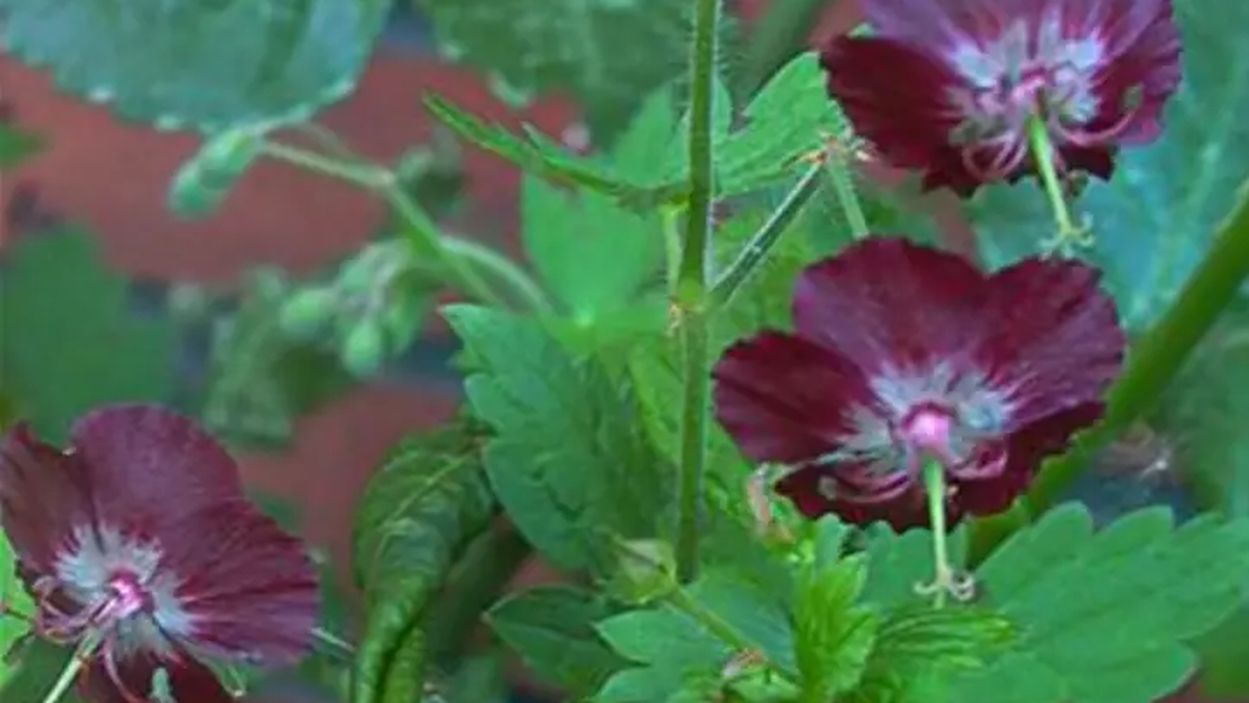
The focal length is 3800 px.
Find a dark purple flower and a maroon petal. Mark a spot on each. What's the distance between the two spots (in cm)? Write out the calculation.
Dark purple flower: pixel (921, 380), depth ≈ 23.5 cm
Maroon petal: pixel (891, 303), depth ≈ 23.3 cm
Gap across the image ≈ 0.5 cm
Depth gap = 23.5 − 23.3 = 0.2 cm
Straight-line distance = √(gap across the image² + depth gap²) = √(0.5² + 0.2²) = 0.5 cm
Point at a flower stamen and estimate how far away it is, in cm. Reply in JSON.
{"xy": [941, 542], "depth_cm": 23.1}
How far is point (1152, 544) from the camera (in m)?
0.264
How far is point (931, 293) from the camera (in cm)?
23.2
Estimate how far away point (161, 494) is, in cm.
23.9
